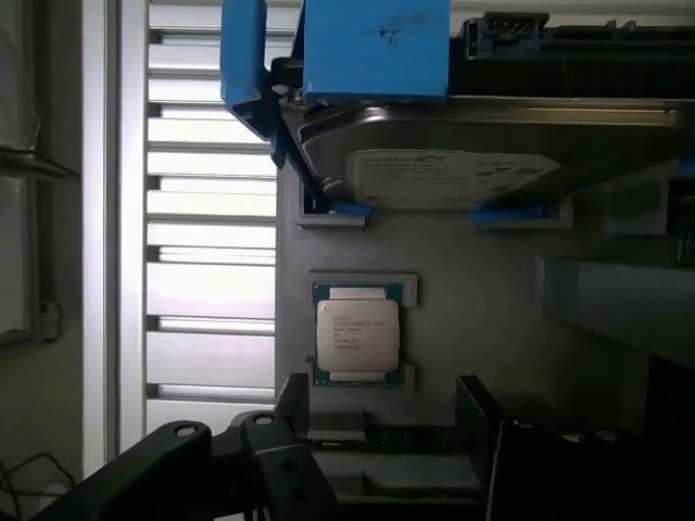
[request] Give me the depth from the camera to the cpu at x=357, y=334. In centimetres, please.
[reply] 22
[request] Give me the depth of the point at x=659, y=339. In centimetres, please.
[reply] 13
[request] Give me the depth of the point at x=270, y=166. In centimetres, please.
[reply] 24
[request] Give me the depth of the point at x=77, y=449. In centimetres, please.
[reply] 111
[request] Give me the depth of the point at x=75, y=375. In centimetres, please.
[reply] 109
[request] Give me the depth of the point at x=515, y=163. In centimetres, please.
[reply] 12
